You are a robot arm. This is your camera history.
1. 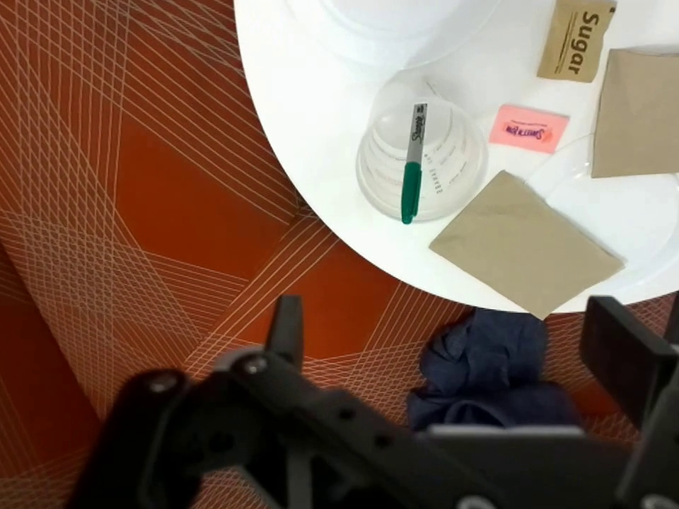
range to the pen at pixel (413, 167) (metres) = 0.392
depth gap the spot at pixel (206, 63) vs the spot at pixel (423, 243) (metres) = 0.169
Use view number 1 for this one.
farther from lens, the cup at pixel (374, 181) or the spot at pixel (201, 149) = spot at pixel (201, 149)
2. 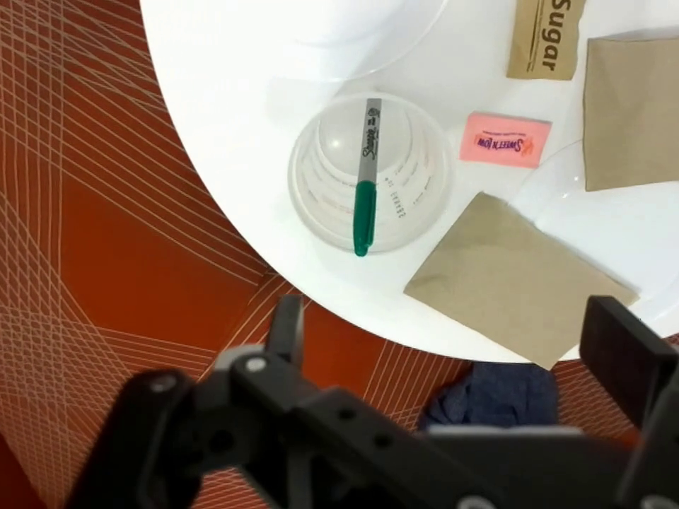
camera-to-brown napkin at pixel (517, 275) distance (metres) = 0.432
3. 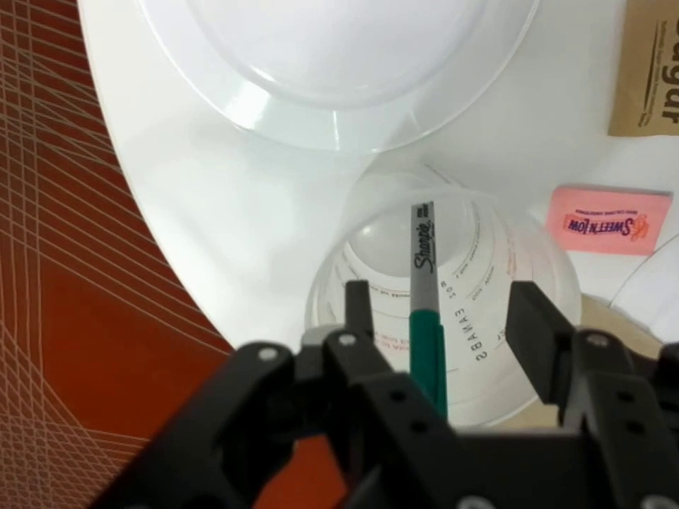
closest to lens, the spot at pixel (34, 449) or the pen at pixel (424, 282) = pen at pixel (424, 282)
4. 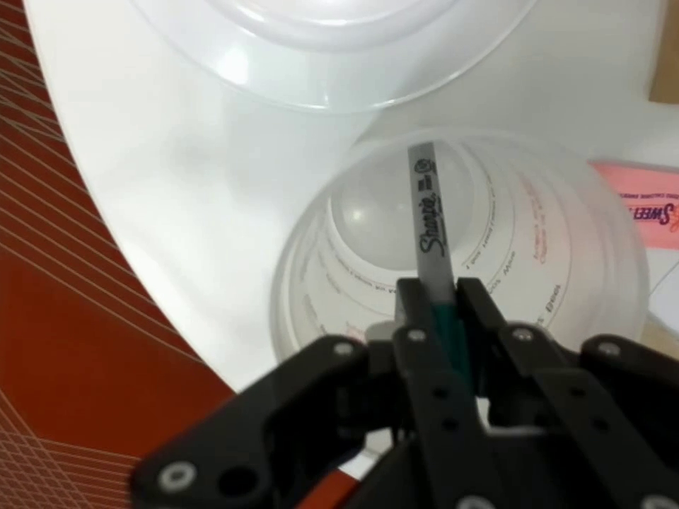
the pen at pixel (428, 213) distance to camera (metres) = 0.179
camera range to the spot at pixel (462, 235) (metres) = 0.228
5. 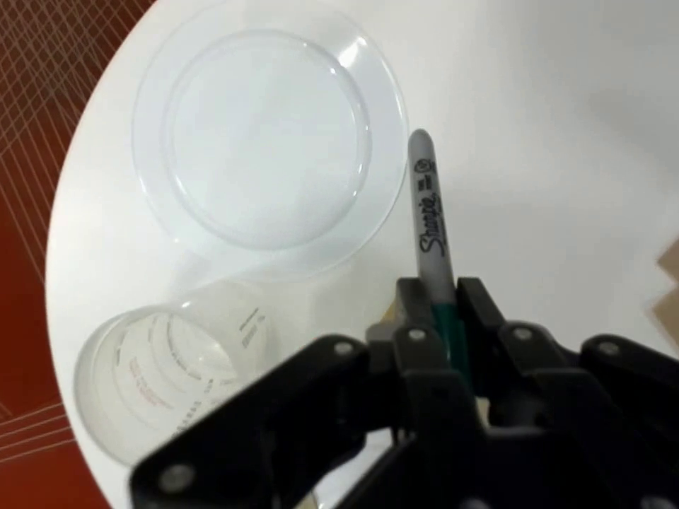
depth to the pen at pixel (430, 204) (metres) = 0.186
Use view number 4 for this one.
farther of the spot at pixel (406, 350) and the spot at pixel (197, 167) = spot at pixel (197, 167)
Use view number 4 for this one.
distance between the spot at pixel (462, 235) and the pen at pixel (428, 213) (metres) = 0.055
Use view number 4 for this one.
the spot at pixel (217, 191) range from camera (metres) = 0.230
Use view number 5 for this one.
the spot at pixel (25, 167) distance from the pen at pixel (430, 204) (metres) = 0.629
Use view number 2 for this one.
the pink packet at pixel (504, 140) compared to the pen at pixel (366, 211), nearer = pen
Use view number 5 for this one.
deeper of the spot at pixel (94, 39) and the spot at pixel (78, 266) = spot at pixel (94, 39)
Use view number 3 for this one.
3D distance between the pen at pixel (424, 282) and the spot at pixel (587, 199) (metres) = 0.120
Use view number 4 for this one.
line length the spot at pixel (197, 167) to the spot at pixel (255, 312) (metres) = 0.073
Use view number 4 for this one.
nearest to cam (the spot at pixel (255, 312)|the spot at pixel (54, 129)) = spot at pixel (255, 312)
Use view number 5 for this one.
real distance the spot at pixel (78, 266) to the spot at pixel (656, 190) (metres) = 0.398
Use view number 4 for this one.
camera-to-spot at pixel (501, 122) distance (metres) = 0.220
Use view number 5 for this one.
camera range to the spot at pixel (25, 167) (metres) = 0.645
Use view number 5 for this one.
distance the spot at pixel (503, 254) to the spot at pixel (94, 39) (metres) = 0.545
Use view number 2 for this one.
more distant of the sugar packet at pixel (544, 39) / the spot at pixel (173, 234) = spot at pixel (173, 234)
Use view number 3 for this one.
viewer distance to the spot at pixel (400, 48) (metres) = 0.244
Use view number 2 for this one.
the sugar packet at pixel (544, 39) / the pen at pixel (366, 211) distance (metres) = 0.185
